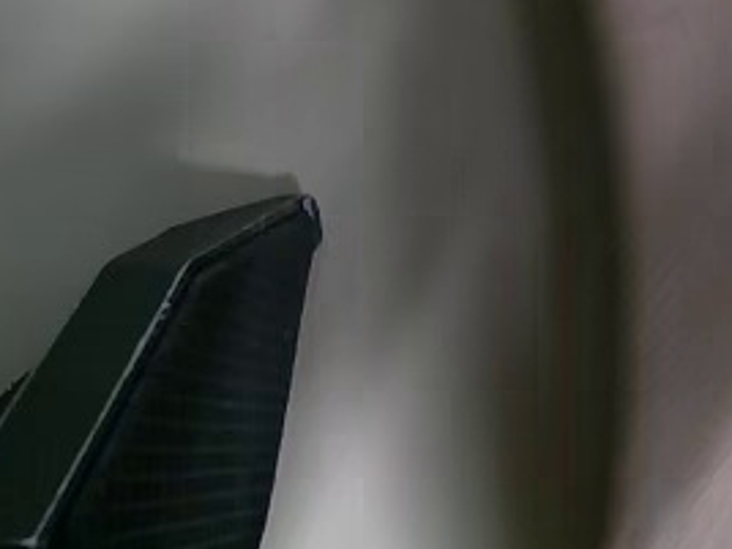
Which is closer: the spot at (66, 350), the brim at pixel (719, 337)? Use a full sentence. When the spot at (66, 350) and the brim at pixel (719, 337) are compared by distance to the camera, the closer is the spot at (66, 350).
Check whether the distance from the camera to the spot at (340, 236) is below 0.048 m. No.
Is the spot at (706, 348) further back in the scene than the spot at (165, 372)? Yes.
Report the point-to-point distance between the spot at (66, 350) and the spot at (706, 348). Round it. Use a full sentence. Measured in 3D, the distance from the spot at (66, 350) to the spot at (706, 348) is 0.06 m.
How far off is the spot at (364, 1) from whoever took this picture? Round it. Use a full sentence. The distance between the lens and the spot at (364, 1) is 0.12 m.
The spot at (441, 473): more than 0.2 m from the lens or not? No.
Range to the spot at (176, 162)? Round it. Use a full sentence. The spot at (176, 162) sits 0.10 m from the camera.
